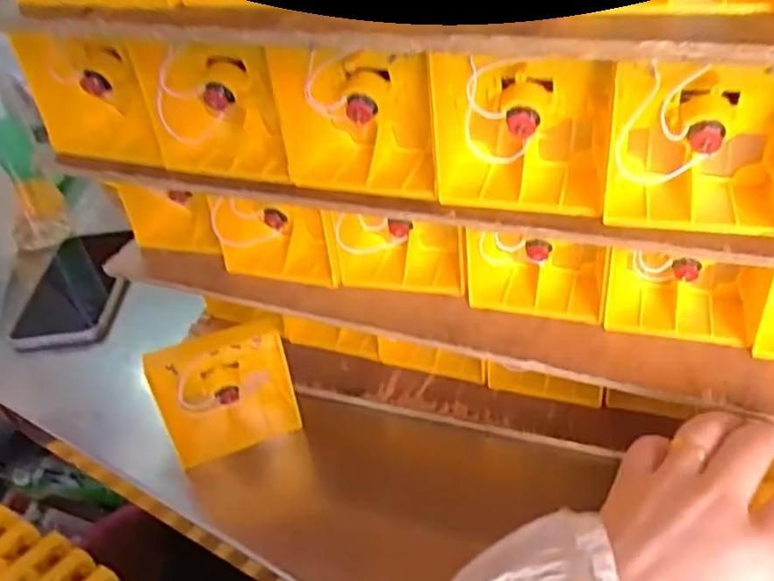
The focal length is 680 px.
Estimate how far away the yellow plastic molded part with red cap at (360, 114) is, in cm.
35.7
